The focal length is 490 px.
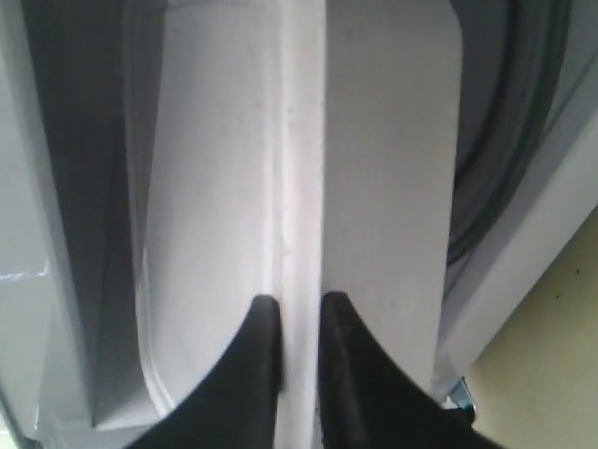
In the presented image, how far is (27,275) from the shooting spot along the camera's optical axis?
0.169 metres

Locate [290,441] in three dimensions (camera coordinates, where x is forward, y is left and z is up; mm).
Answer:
(120, 2, -51)

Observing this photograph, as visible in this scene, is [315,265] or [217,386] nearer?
[217,386]

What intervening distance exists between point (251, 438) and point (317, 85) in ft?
0.251

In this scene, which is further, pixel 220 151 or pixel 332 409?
pixel 220 151

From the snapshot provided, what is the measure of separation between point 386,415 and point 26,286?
146 millimetres

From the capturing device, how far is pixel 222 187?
15.0 cm

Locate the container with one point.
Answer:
(383, 128)

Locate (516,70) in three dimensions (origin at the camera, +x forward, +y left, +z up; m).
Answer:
(0.196, -0.087, 0.061)

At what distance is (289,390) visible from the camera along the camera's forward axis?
116mm

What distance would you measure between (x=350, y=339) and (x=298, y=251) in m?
0.029

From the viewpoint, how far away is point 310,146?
0.114 meters

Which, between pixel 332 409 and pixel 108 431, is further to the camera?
pixel 108 431

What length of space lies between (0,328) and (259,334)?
13.2 centimetres

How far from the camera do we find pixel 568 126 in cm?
17.6

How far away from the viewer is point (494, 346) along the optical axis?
0.296 meters

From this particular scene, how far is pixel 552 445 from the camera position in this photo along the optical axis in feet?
0.853

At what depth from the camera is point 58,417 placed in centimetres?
23.2
